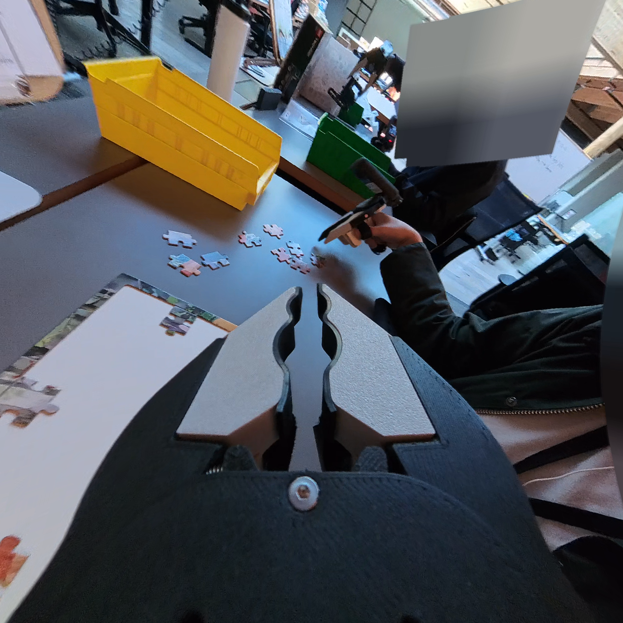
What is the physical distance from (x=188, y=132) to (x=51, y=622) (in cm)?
55.3

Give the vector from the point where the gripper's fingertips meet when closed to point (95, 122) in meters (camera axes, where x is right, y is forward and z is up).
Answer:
(-0.395, 0.326, 0.332)

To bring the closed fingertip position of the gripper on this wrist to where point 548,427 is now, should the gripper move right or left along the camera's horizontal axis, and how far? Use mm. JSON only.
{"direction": "right", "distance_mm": 269}

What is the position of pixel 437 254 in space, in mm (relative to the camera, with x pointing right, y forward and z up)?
(622, 1286, 279)

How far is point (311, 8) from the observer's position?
406.8cm

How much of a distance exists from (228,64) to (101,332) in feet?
2.659

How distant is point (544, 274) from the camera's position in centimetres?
129.9

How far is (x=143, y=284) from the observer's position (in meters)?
0.340

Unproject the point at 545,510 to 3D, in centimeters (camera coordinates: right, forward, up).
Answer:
(23.7, 26.4, -20.1)

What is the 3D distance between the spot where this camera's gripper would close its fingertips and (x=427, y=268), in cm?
42.8

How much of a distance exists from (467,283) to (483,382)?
3.236 m

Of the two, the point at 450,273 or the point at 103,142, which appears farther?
the point at 450,273

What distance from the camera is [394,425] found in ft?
0.217

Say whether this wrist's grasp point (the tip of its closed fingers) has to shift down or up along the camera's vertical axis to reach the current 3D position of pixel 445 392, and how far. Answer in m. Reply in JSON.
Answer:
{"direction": "down", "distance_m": 0.037}

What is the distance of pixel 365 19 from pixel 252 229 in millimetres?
6725

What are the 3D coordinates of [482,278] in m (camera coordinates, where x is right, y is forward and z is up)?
(2.278, 3.479, 0.438)

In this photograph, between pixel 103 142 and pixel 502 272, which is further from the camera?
pixel 502 272

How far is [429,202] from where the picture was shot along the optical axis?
993 millimetres

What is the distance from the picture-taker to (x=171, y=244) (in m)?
0.399

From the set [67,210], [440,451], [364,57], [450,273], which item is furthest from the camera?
[450,273]

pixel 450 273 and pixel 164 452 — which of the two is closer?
pixel 164 452

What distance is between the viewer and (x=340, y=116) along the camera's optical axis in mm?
1346

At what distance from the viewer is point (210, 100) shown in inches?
22.23

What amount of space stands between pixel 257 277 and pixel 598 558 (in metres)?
0.487

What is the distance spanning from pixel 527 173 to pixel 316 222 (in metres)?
3.834

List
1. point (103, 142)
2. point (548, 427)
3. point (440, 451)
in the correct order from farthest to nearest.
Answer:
1. point (103, 142)
2. point (548, 427)
3. point (440, 451)

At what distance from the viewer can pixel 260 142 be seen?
60.9cm
